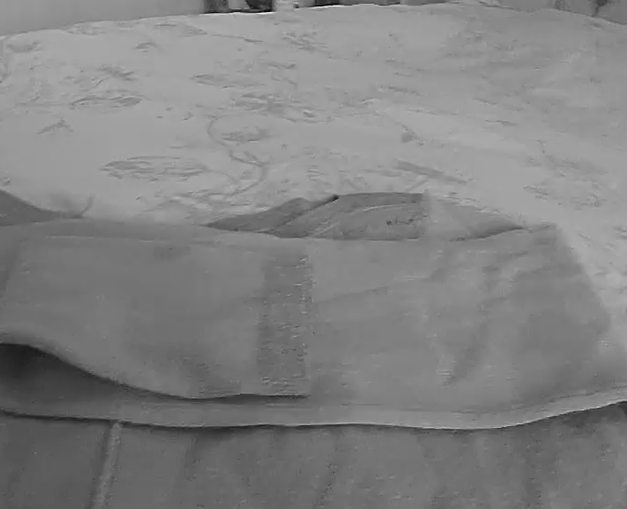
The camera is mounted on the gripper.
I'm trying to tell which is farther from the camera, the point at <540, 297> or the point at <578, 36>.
the point at <578, 36>
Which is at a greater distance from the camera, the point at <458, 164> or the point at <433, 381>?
the point at <458, 164>
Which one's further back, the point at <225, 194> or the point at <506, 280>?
the point at <225, 194>
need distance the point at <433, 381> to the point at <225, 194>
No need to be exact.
0.18 m
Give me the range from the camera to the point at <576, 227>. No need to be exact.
0.41 m
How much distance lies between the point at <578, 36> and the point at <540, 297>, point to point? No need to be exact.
0.78 m
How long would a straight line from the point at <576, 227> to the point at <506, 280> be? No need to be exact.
0.13 m
